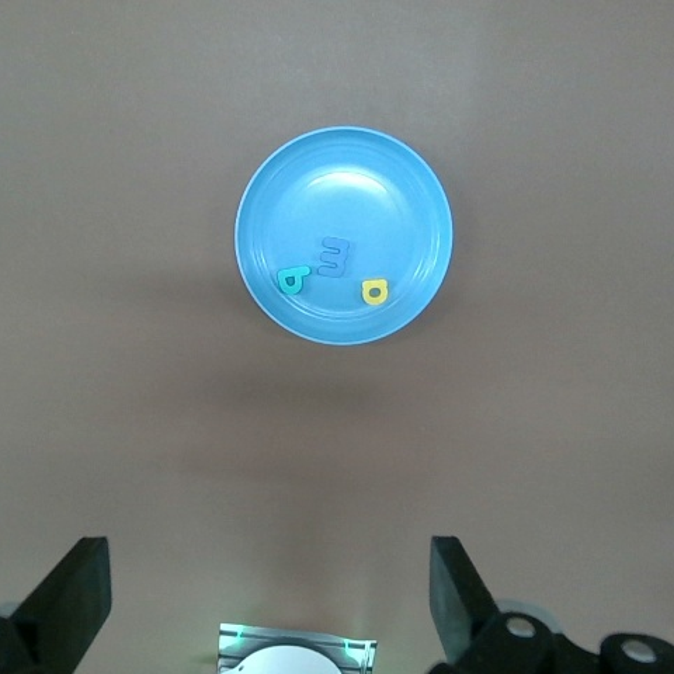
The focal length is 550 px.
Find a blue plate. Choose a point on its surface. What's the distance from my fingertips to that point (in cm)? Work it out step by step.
Where the fingertips would meet: pixel (272, 548), depth ≈ 16.4 cm
Blue plate: pixel (344, 218), depth ≈ 50.8 cm
Ahead = object depth − fingertip depth = 50.8 − 16.4 = 34.4 cm
Right of the fingertips ≈ 4.6 cm
Down from the fingertips ≈ -17.9 cm
Total distance = √(ahead² + right² + down²) = √(34.4² + 4.6² + (-17.9)²) = 39.1 cm
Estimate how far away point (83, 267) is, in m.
0.532
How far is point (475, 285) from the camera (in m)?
0.529
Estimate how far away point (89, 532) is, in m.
0.628
